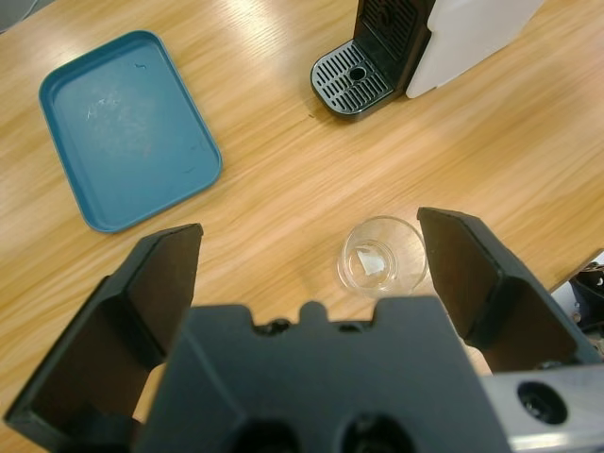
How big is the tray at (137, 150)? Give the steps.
True size ~ 17.2 cm
Edges: (62, 162), (191, 98)
Apparent size = sqrt((191 - 62)**2 + (162 - 98)**2) = 144 px
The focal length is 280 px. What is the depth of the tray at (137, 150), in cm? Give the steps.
Depth = focal length * true size / apparent size = 280 * 17.2 / 144 = 33.4 cm
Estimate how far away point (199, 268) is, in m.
0.321
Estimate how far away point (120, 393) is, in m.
0.072
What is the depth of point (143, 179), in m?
0.334
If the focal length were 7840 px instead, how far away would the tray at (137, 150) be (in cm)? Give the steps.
Depth = focal length * true size / apparent size = 7840 * 17.2 / 144 = 936.4 cm
